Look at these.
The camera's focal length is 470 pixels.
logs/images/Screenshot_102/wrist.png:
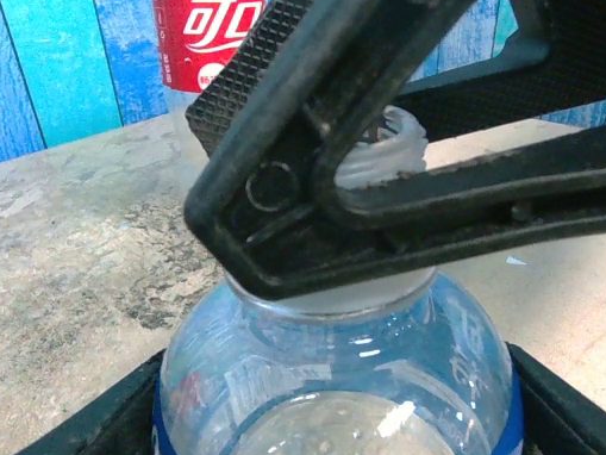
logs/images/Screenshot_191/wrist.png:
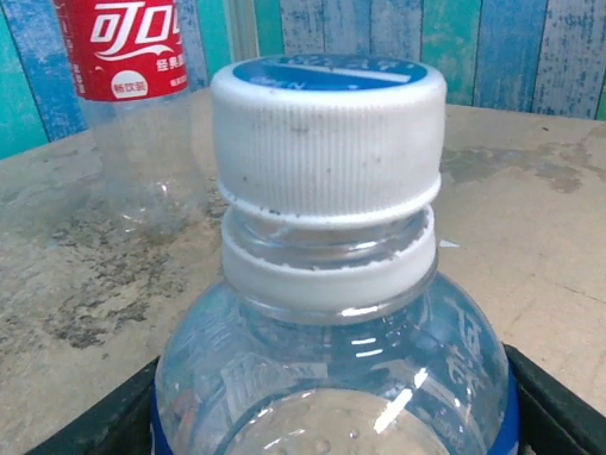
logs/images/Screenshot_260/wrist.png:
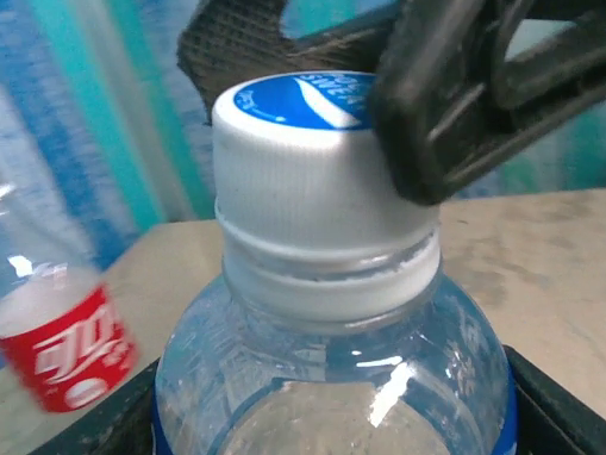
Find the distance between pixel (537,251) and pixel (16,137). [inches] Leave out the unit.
25.4
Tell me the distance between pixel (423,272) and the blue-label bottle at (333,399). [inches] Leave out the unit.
0.8
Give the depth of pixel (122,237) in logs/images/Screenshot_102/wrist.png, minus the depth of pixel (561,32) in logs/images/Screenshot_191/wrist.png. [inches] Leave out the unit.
-8.1
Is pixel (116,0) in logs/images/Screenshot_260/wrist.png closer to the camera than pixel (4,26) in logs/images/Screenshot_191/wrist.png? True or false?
false
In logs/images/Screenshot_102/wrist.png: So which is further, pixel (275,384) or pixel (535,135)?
pixel (535,135)
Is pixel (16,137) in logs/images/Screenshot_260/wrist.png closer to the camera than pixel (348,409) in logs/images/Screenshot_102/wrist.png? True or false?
false
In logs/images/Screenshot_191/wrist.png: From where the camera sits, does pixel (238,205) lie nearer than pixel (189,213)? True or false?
true
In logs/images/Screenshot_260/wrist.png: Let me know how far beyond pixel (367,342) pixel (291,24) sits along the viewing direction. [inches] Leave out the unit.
22.3
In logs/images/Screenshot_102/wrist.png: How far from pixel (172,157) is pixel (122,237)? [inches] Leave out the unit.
6.0
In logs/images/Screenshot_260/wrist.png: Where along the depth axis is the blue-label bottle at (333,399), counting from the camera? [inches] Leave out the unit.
2.4
